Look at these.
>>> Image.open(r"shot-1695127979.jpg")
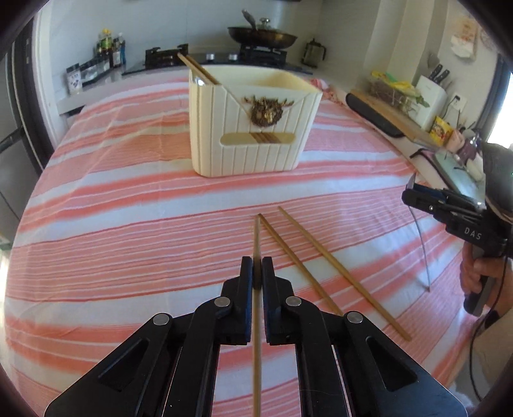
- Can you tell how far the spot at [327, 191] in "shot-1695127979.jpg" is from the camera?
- 27.0 centimeters
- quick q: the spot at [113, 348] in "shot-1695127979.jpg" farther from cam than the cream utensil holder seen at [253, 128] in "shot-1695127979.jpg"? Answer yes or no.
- no
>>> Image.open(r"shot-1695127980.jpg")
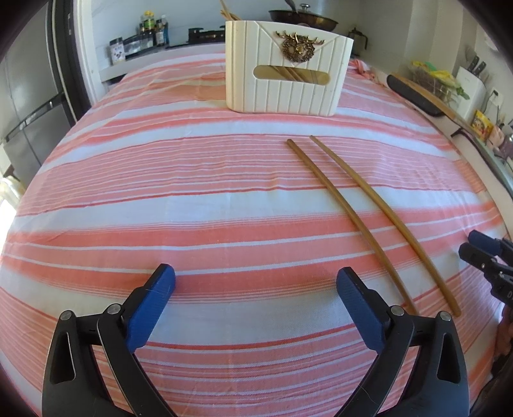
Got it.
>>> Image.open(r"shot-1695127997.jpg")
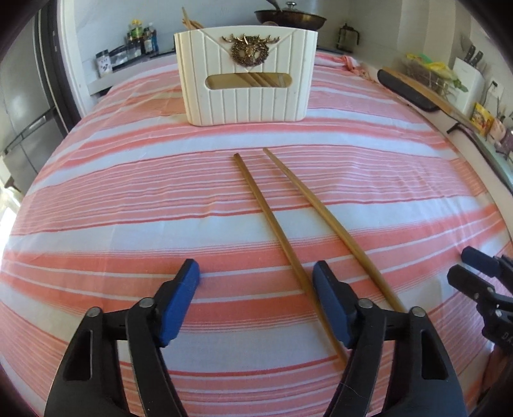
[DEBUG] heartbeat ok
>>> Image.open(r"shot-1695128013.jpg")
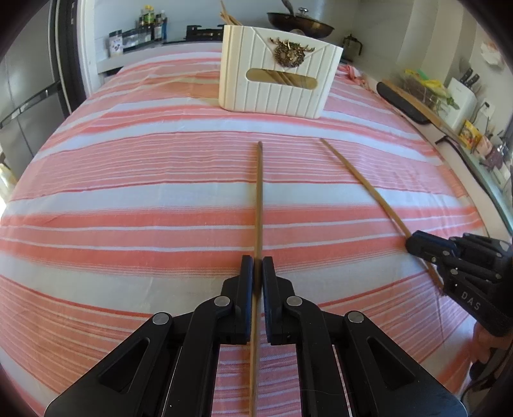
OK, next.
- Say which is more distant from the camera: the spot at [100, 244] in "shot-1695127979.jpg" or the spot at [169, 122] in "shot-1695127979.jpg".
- the spot at [169, 122] in "shot-1695127979.jpg"
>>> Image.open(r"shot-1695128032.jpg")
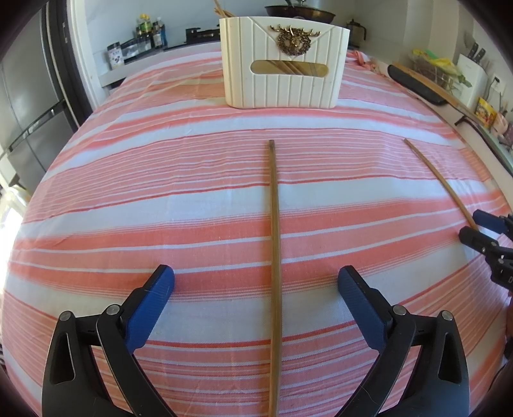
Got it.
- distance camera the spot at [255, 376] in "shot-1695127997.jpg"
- 7.9 centimeters
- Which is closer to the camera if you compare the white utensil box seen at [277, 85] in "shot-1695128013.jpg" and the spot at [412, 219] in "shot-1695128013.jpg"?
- the spot at [412, 219] in "shot-1695128013.jpg"
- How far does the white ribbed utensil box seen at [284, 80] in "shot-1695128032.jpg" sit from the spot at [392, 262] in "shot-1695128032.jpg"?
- 22.1 centimeters
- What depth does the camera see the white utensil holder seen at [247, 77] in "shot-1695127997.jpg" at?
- 17.9 centimeters
